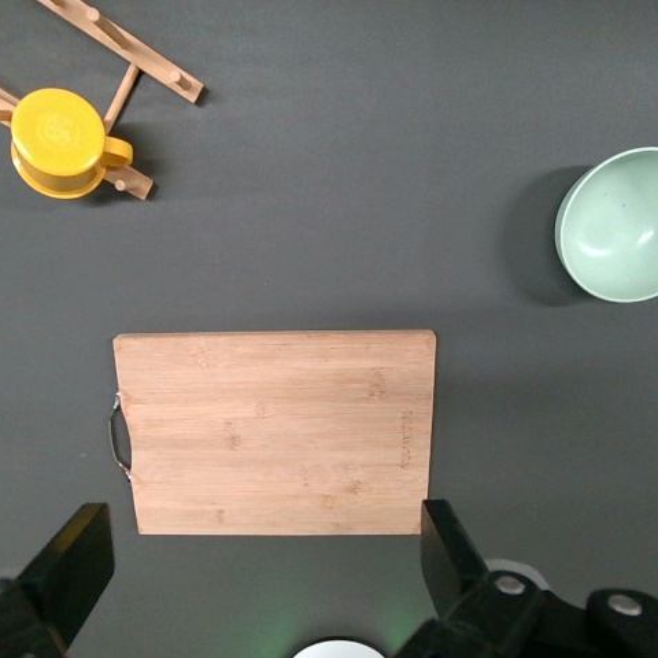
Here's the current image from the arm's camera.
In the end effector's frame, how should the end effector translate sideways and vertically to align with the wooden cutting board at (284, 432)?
left 0.009 metres and down 0.079 metres
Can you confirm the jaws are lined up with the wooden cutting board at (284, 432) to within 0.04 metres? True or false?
false
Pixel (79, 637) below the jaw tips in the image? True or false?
true
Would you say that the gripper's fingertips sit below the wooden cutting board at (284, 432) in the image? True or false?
true
